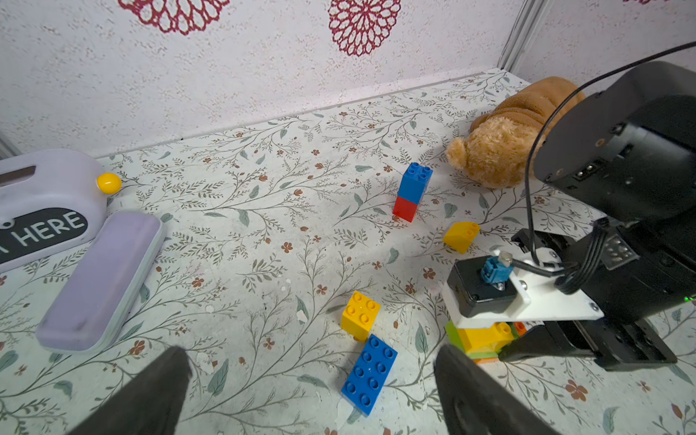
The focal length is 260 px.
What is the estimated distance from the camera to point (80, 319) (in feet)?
0.829

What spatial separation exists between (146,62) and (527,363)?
688 millimetres

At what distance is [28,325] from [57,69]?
372 millimetres

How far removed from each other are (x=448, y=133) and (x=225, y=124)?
0.477m

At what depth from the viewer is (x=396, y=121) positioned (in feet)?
1.909

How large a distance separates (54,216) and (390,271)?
0.446 m

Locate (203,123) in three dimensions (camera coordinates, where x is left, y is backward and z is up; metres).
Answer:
(0.313, -0.535, 0.192)

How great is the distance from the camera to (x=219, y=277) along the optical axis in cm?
34.0

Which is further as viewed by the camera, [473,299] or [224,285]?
[224,285]

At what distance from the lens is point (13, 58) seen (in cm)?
34.1

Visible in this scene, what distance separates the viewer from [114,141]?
0.480 metres

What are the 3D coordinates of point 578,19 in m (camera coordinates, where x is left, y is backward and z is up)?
(-0.539, -0.678, 0.440)

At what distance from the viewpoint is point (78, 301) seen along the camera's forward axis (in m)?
0.262

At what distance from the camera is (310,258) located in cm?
36.6

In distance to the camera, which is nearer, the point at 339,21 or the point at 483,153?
the point at 483,153

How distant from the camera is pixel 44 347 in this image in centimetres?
24.8

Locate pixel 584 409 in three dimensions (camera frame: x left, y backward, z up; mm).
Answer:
(-229, -293, -175)

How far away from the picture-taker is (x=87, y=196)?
322mm

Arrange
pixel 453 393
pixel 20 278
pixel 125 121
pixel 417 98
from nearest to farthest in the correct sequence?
pixel 453 393, pixel 20 278, pixel 125 121, pixel 417 98

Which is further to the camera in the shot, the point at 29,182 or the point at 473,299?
the point at 29,182

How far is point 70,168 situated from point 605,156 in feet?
1.788

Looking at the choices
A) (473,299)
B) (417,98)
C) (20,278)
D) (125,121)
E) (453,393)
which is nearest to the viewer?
(453,393)

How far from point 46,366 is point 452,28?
0.921m
